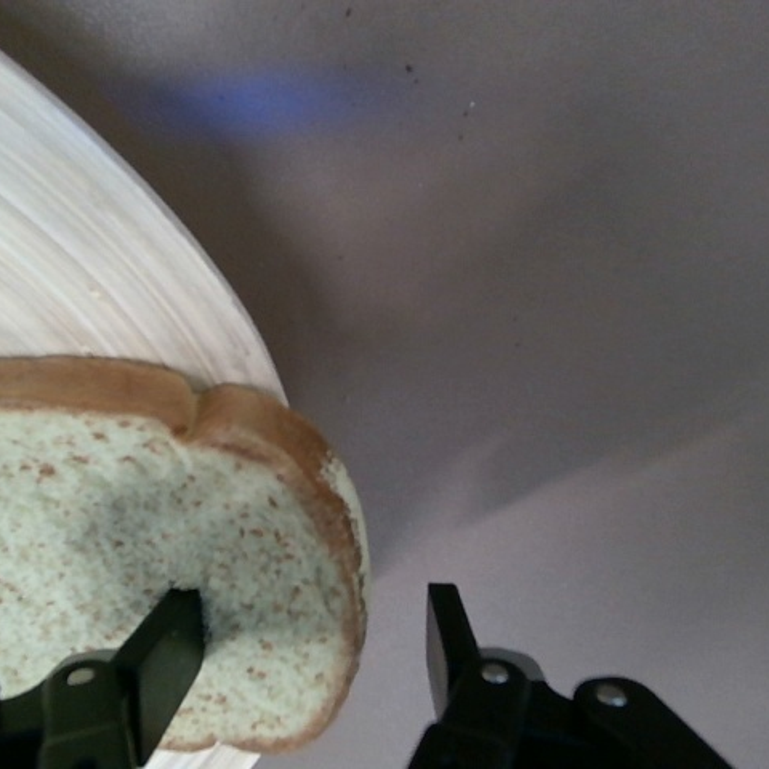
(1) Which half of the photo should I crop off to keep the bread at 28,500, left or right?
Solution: Right
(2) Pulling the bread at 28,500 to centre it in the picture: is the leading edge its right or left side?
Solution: Right
